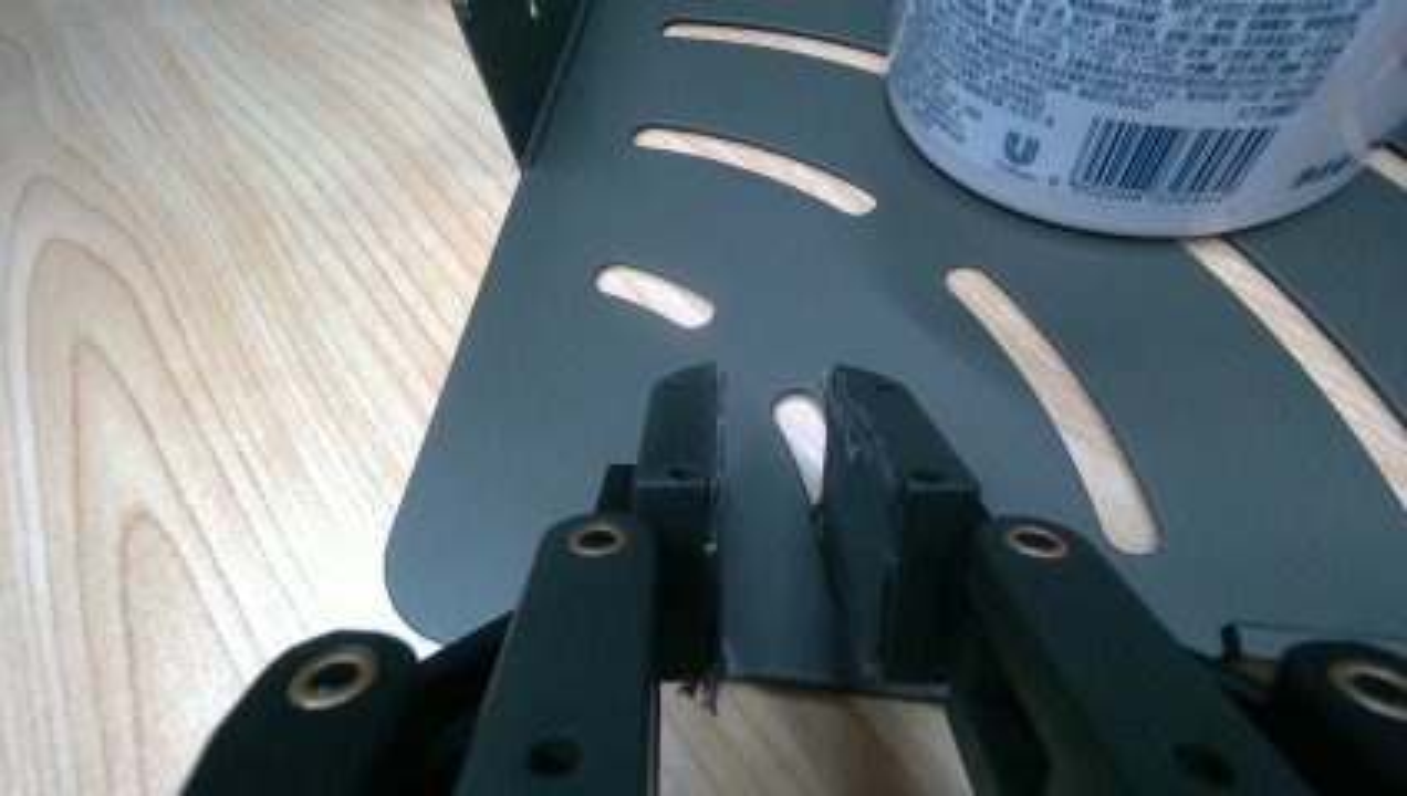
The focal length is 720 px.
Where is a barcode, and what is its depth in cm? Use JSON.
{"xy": [1139, 160], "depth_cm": 11.2}
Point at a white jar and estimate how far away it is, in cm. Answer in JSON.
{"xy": [1136, 117], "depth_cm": 10.7}
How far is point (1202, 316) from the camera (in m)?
0.118
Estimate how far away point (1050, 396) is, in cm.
11.4
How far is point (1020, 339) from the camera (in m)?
0.120
